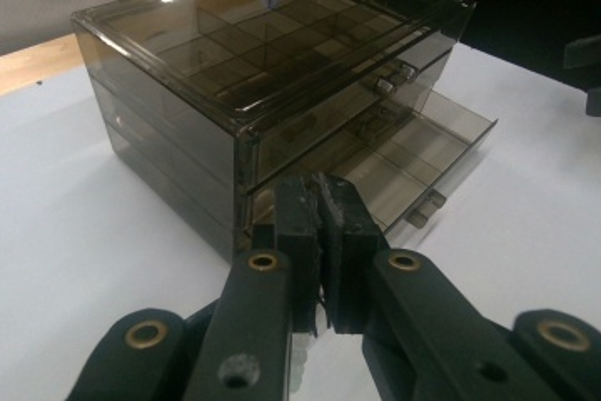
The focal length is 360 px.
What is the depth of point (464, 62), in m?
0.414
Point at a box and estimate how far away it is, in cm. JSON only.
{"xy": [336, 82], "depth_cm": 17.5}
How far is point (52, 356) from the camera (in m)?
0.179
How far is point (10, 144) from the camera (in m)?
0.271
